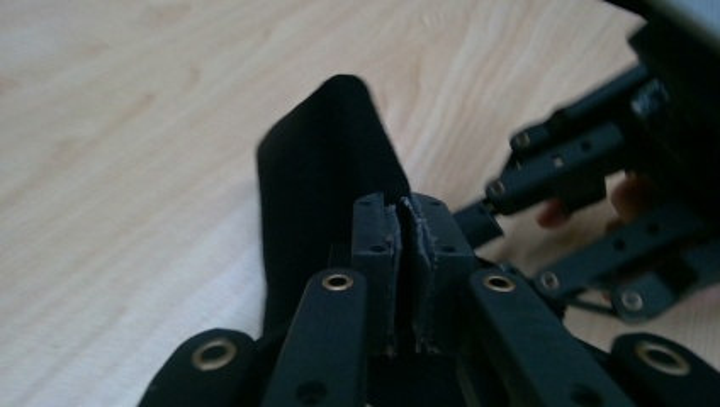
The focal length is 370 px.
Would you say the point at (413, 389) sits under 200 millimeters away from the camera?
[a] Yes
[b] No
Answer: [a]
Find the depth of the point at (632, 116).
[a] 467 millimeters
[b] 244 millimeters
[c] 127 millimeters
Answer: [c]
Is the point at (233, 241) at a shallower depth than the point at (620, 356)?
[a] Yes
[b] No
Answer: [b]
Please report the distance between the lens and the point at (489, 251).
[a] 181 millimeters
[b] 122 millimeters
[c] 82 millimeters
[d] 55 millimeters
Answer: [a]
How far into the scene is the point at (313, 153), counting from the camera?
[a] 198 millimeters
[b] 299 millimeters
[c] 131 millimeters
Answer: [c]
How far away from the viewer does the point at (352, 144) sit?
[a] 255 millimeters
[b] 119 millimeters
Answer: [b]
